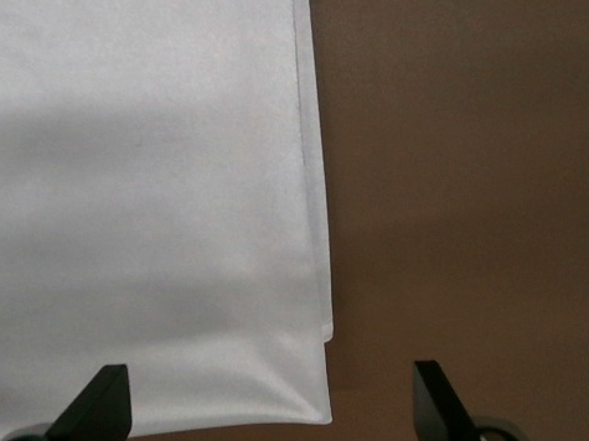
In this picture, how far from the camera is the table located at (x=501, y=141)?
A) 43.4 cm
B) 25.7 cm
B
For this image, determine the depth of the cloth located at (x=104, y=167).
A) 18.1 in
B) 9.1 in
B
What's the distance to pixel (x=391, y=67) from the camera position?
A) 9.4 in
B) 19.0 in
A
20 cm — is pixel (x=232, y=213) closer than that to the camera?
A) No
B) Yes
A
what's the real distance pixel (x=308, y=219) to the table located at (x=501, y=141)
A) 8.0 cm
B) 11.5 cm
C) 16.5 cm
B
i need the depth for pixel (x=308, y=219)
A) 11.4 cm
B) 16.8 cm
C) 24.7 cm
C
